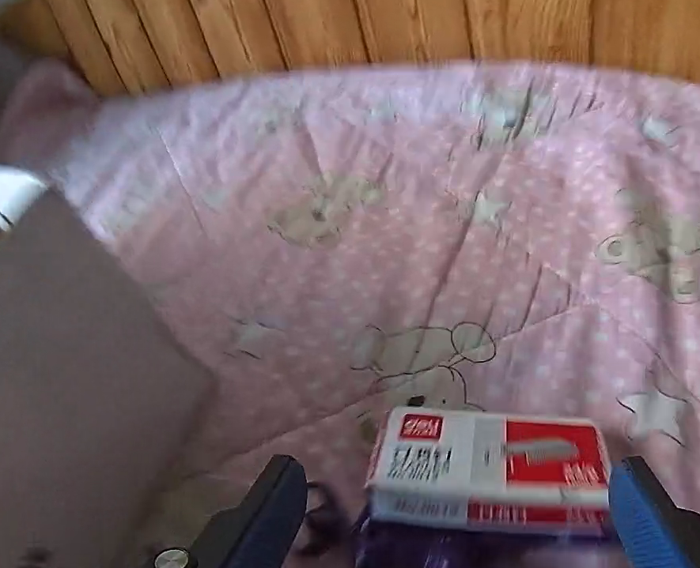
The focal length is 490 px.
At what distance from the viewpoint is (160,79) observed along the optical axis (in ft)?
1.714

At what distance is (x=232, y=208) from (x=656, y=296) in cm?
24.4

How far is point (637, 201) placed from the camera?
0.678 feet

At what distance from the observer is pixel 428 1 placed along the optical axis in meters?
0.319

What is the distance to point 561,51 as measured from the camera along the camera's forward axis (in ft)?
0.978

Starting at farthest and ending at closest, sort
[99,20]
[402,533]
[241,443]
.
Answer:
[99,20] > [241,443] > [402,533]

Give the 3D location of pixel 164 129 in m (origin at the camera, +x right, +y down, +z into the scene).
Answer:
(-0.183, -0.148, 0.430)

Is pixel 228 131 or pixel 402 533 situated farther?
pixel 228 131

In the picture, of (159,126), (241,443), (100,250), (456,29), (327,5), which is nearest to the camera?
(100,250)

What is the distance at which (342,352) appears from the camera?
203mm

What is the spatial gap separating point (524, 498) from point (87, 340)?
0.501ft

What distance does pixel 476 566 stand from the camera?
0.130 metres

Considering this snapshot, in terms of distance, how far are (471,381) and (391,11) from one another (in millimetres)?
302

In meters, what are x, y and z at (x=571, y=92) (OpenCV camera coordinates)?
(0.136, -0.129, 0.275)

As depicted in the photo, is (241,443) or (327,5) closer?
(241,443)

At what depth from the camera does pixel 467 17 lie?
31.6 centimetres

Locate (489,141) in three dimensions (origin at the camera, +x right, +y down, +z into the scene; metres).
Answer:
(0.078, -0.085, 0.268)

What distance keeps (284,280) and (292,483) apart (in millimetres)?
147

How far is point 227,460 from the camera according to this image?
187 millimetres

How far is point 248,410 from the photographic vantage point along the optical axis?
0.653ft

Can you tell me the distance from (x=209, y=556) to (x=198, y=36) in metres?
0.499

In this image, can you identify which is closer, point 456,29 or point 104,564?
point 104,564

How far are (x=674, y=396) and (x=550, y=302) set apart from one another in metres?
0.064
